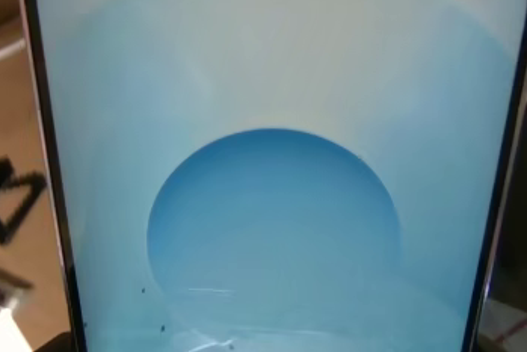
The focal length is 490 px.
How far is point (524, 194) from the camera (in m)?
0.80
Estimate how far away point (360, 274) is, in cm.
8.3
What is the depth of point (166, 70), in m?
0.07
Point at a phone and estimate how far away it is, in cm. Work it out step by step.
Pixel: (283, 70)
Edge pixels: (53, 195), (503, 195)
Apparent size = 503 - 53 = 450 px
True size ≈ 7.2 cm
Distance = focal length × true size / apparent size = 490 × 7.2 / 450 = 7.8 cm
